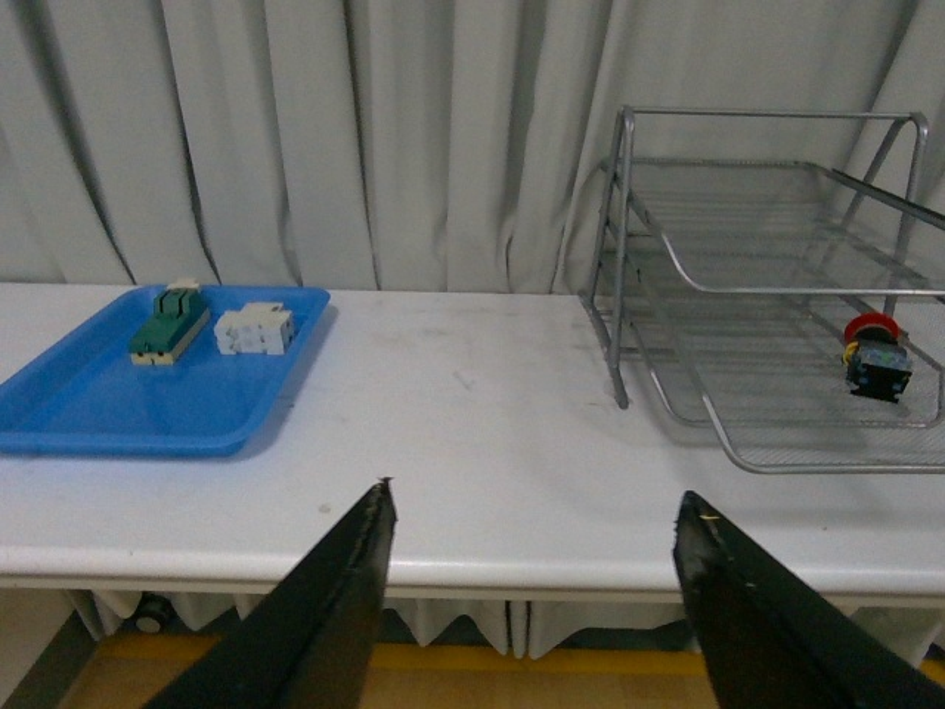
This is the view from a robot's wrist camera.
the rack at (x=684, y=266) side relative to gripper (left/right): right
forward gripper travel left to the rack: 35.4 cm
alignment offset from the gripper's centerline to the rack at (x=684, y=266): right by 15.6 cm / down by 9.4 cm
